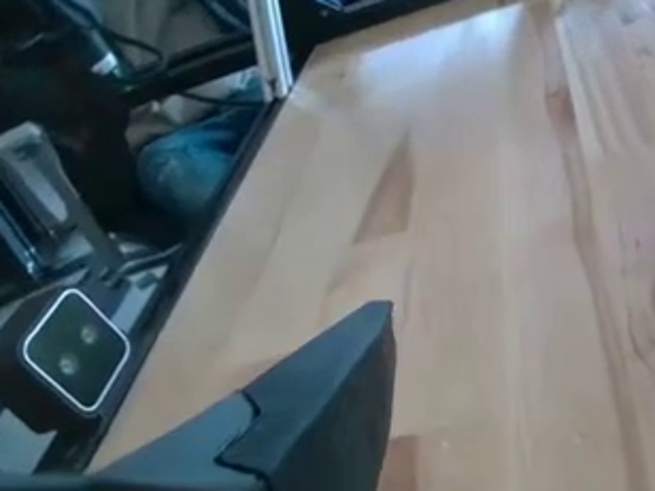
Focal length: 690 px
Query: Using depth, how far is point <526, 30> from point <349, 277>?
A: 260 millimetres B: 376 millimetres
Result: A
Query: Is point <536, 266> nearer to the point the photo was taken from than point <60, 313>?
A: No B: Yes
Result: B
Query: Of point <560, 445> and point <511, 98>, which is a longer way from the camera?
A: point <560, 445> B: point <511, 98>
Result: B
